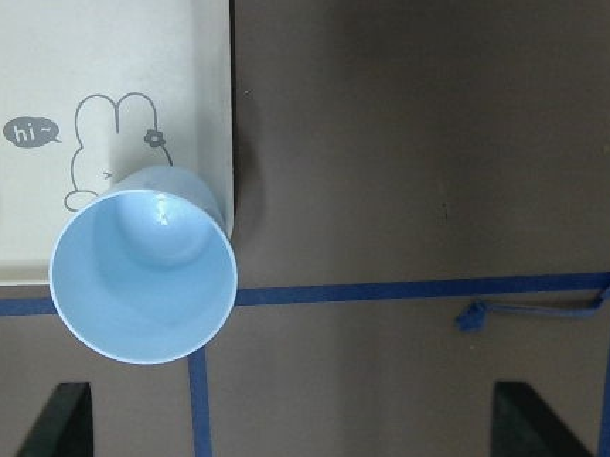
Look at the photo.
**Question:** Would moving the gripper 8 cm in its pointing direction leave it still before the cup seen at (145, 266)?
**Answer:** yes

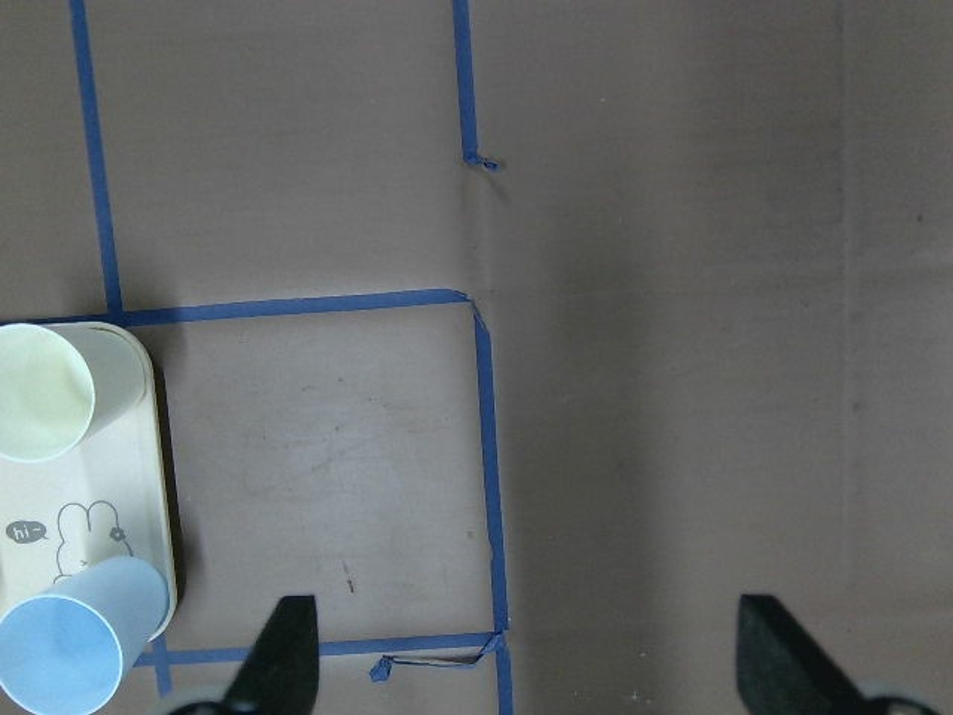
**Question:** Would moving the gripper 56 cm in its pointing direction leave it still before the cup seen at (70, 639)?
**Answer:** no

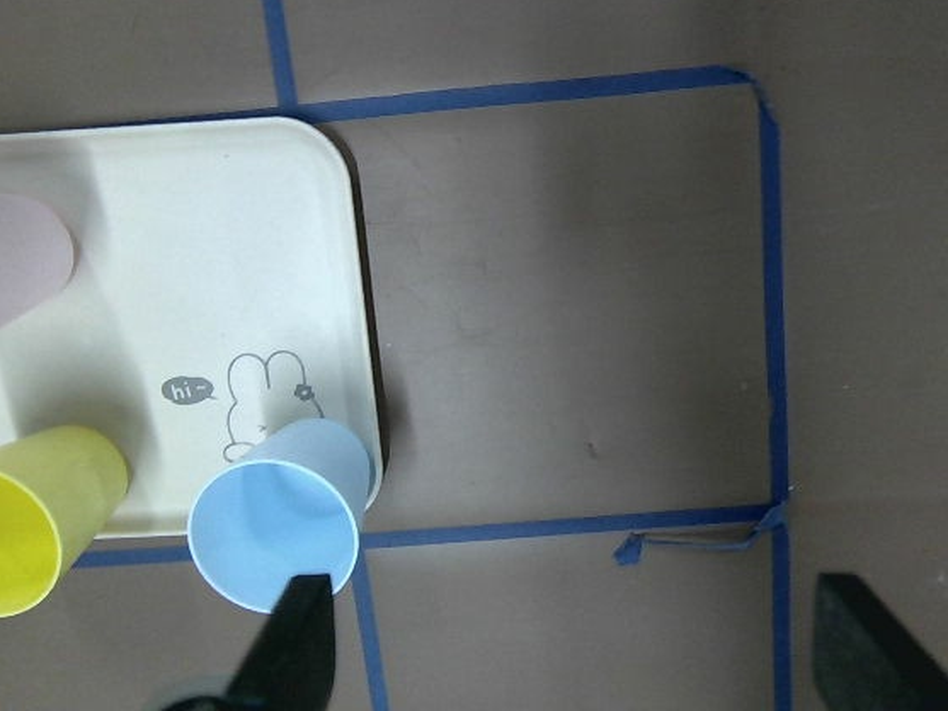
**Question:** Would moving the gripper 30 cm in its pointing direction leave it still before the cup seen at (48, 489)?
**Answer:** no

